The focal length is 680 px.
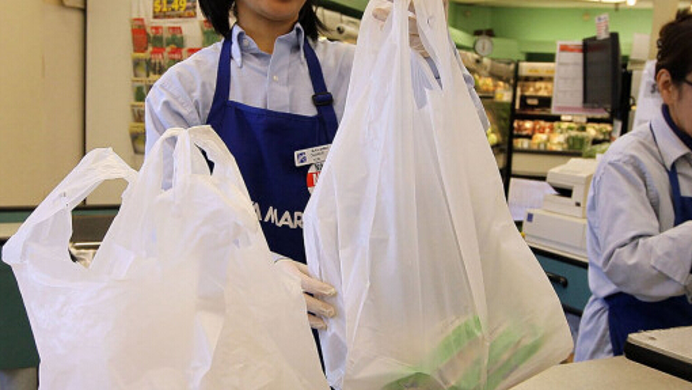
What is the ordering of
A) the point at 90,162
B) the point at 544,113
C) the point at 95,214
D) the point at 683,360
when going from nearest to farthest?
1. the point at 90,162
2. the point at 683,360
3. the point at 95,214
4. the point at 544,113

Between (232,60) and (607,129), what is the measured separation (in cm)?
881

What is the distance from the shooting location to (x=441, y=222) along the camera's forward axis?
80 centimetres

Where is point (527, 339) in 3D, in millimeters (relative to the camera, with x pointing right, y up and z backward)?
(211, -167, -792)

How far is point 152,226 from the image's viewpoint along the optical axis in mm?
648

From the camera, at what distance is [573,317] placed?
2785mm

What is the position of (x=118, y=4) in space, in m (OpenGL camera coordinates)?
(-1.39, 1.16, -4.17)

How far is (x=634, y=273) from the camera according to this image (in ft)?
5.43

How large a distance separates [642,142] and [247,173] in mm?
1130

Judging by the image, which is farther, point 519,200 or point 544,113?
point 544,113

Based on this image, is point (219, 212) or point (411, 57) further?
point (411, 57)

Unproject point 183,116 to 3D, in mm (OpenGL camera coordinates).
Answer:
(-273, 133, -1152)

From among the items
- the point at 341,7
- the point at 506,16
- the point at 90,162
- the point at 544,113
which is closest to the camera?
the point at 90,162

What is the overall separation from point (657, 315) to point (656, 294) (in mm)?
133

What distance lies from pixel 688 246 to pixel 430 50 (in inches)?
40.4

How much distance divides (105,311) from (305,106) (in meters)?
0.72

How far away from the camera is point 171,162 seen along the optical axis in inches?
37.4

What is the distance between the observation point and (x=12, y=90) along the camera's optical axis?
3.91 m

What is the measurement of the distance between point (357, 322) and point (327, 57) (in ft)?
2.27

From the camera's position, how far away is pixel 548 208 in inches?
113

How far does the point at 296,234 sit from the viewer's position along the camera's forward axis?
1165 mm

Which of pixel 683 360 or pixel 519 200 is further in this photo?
pixel 519 200

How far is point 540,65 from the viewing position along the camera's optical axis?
10.1 metres
